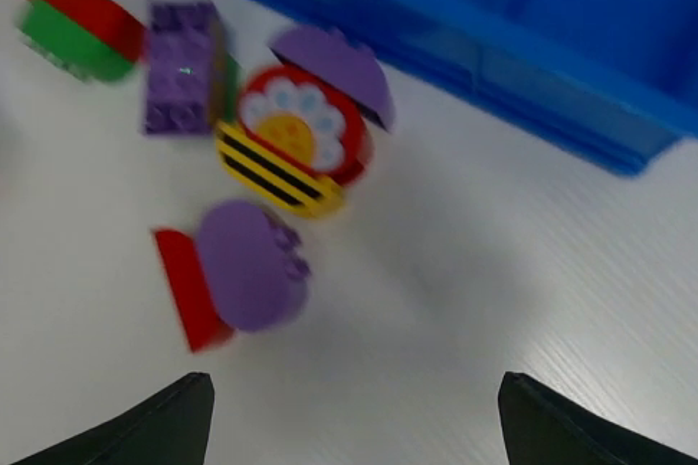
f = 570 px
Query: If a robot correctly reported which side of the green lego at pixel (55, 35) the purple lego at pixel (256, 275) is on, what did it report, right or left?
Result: right
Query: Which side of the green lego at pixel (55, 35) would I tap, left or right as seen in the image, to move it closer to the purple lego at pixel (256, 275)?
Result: left
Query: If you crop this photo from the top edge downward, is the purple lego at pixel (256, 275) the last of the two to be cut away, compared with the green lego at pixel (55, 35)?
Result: yes
